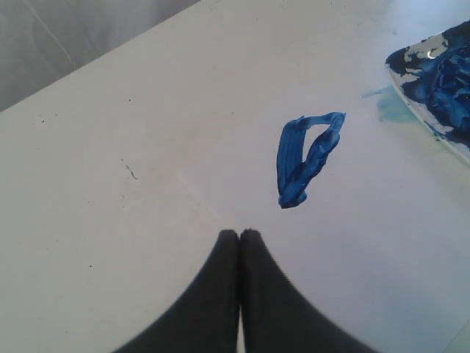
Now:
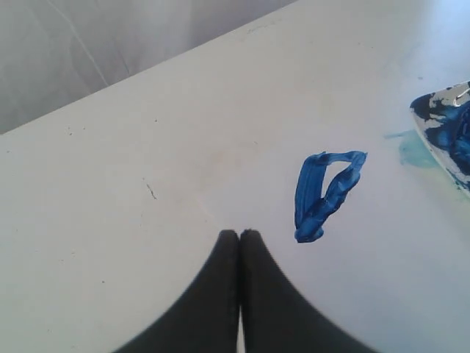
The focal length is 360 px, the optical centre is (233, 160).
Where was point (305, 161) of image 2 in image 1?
[284, 127]
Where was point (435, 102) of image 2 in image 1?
[410, 56]
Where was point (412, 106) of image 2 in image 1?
[387, 62]
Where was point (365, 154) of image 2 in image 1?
[343, 115]
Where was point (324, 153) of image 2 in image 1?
[302, 117]
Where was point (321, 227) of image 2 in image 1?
[304, 191]
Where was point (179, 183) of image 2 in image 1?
[159, 161]
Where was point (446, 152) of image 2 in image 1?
[424, 105]
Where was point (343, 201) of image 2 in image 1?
[324, 163]
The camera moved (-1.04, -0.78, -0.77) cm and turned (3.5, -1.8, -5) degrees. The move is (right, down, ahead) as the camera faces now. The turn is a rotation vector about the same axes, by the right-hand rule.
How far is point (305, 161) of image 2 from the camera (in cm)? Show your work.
Same point in image 1: (284, 127)
Lens distortion: small
Corrected for the turn = (284, 127) rotated by (-3.5, 1.8, 5) degrees = (297, 154)
Parallax in x = 297 - 305 = -8 px, too small to triangulate
Depth by eye ≈ 44.0 cm
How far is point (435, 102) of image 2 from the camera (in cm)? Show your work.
Same point in image 1: (410, 56)
Lens distortion: small
Corrected for the turn = (410, 56) rotated by (-3.5, 1.8, 5) degrees = (429, 94)
Parallax in y = 94 - 102 = -8 px, too small to triangulate
Depth by eye ≈ 42.9 cm
